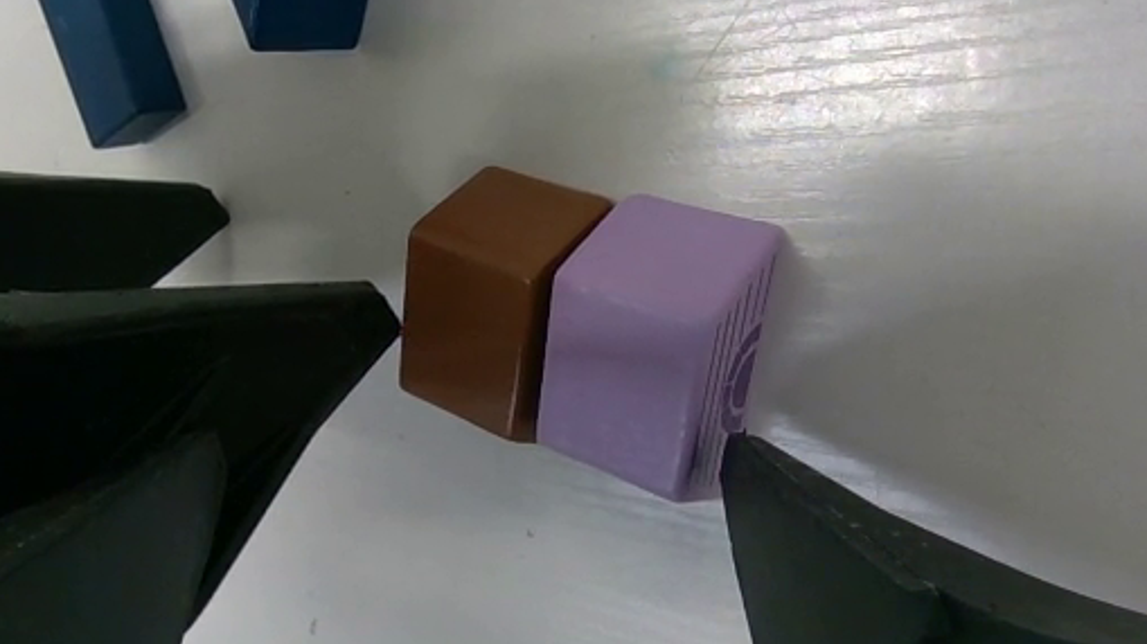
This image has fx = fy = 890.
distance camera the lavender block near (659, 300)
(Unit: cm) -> Approx. 14cm
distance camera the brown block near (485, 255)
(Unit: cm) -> Approx. 16cm
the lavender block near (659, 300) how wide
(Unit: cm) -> Approx. 3cm
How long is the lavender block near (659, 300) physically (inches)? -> Approx. 2in
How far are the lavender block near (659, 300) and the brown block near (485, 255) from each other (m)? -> Approx. 0.03m
